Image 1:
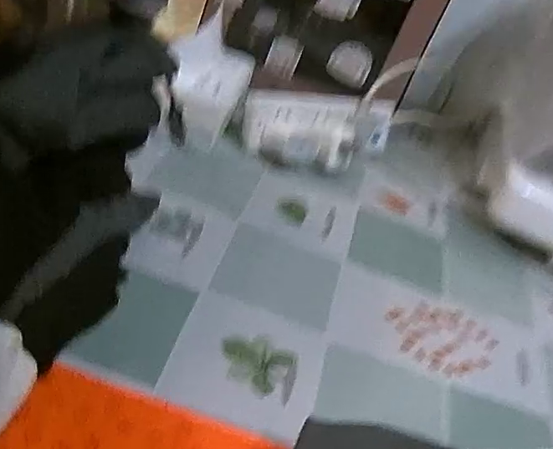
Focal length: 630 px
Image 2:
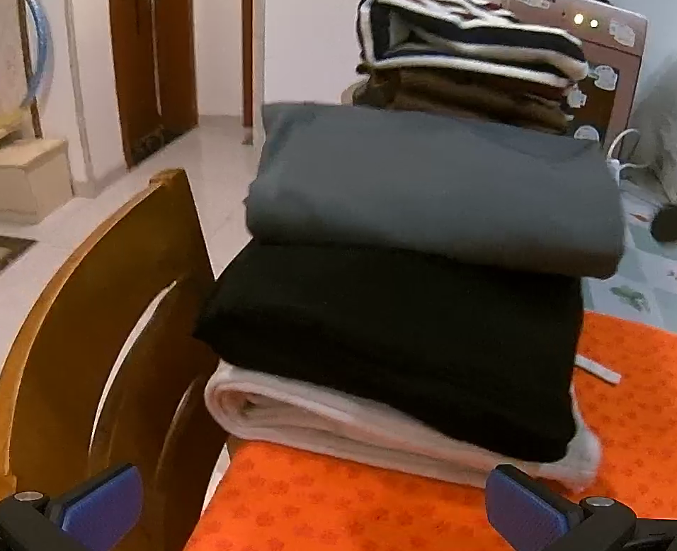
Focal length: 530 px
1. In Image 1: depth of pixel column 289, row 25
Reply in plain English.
About 73.4 cm from the camera.
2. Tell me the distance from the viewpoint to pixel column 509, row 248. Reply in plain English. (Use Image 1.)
Pixel column 509, row 248 sits about 66.3 cm away.
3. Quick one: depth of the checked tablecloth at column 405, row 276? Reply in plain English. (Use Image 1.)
Around 55.3 cm.
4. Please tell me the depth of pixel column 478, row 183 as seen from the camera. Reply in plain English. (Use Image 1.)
About 73.6 cm from the camera.
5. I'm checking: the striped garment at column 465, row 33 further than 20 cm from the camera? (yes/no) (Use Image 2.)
yes
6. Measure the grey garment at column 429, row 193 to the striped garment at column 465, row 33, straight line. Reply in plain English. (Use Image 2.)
Straight line: 20.6 cm.
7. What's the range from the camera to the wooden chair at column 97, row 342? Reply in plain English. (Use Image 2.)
The wooden chair at column 97, row 342 sits about 39.2 cm away.
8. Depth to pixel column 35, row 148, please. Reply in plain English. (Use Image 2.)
Close to 248.3 cm.
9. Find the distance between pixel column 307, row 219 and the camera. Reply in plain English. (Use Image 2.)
35.5 cm.
